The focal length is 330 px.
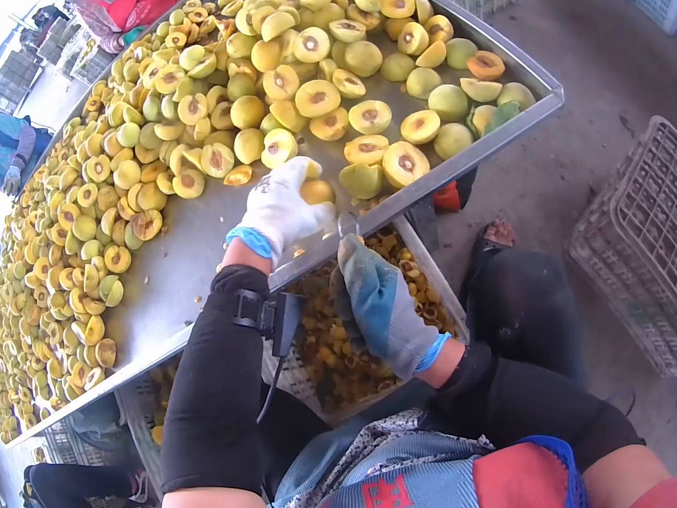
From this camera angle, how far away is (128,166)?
1.799 ft

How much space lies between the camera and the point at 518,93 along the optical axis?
360 mm

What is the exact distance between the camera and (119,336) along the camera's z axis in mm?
549

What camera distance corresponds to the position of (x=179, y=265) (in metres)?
0.53

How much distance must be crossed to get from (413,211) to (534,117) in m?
0.25

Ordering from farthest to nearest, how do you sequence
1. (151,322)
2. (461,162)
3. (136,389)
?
(136,389)
(151,322)
(461,162)

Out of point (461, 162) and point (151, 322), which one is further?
point (151, 322)

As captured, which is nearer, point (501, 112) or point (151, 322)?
point (501, 112)

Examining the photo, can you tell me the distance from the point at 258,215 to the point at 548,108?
1.268ft

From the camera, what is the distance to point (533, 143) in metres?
0.77

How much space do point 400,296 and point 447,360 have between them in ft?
0.25

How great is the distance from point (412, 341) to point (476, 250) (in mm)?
496

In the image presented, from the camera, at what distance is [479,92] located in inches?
14.99

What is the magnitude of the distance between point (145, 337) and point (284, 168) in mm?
408

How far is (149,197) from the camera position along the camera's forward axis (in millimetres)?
557

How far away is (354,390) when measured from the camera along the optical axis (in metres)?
0.61

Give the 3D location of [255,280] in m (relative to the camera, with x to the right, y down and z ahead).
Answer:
(-0.082, 0.026, 0.318)

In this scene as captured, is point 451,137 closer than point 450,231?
Yes

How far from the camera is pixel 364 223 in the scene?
14.54 inches

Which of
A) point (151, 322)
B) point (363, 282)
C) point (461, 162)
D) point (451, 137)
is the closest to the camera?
point (363, 282)

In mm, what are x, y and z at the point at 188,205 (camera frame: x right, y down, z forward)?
(-280, -89, 562)

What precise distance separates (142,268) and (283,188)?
39.7 centimetres

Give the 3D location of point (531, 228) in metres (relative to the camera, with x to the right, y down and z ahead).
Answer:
(0.496, -0.062, 0.730)
